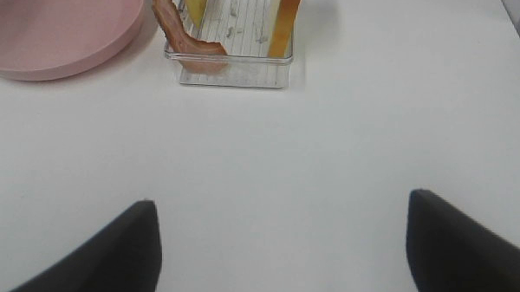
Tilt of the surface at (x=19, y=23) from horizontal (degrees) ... 2
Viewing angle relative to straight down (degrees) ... 35
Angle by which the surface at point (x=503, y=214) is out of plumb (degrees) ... 90
